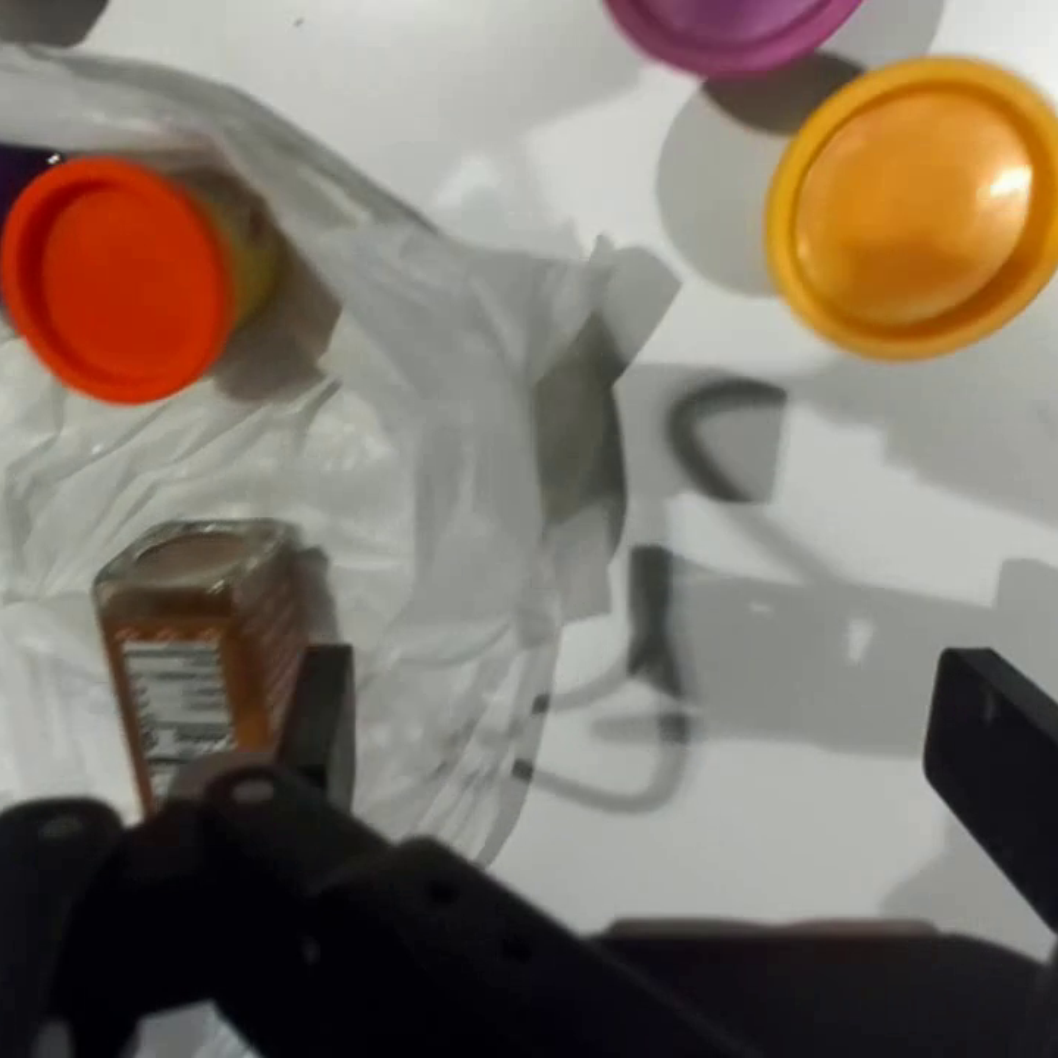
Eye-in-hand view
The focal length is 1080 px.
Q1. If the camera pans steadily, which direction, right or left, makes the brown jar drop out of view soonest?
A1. Right

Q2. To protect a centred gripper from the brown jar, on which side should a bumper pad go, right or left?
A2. Left

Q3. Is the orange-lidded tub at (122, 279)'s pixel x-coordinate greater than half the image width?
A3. No

